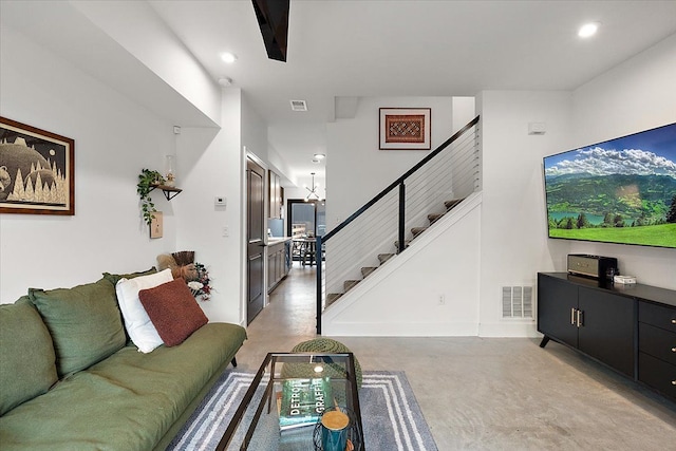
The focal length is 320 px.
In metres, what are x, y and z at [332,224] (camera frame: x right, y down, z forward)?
(-0.09, -0.02, 4.86)

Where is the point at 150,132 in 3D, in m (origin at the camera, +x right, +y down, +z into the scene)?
(-1.80, -0.89, 3.12)

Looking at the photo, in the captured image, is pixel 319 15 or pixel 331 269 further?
pixel 331 269

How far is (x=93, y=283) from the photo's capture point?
2.14m

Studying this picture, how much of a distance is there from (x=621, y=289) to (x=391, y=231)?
8.89 feet

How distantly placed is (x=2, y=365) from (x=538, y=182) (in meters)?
4.45

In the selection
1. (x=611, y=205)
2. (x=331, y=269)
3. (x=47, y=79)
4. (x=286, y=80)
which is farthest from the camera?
(x=331, y=269)

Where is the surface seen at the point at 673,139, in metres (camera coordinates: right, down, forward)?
(2.31, -0.59, 2.24)

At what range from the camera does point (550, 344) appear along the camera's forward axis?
344 cm

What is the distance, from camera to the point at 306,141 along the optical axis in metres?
5.93

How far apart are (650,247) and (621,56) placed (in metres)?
1.71

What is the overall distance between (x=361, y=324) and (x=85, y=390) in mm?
2608

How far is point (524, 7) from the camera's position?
225cm

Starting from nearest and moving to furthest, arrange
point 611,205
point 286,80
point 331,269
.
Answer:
point 611,205 → point 286,80 → point 331,269

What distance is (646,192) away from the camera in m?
2.46

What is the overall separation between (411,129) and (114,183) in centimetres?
386

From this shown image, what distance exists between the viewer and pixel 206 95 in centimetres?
312

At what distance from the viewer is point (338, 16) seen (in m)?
2.33

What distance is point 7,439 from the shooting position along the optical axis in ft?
4.02

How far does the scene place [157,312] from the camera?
2168 mm

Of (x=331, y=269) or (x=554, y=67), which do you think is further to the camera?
(x=331, y=269)

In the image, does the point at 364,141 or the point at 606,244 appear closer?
the point at 606,244

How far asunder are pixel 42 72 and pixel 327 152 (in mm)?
3350
